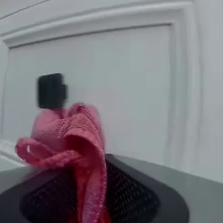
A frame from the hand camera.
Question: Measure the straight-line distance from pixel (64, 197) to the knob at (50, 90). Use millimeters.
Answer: 87 millimeters

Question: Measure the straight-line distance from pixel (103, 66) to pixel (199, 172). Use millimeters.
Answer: 123 millimeters

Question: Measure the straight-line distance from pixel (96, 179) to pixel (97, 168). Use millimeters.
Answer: 8 millimeters

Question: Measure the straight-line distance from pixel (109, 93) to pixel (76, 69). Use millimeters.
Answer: 42 millimeters

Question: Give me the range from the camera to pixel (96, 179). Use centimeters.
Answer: 10.1 centimeters

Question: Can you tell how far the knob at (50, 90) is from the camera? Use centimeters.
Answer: 12.7 centimeters

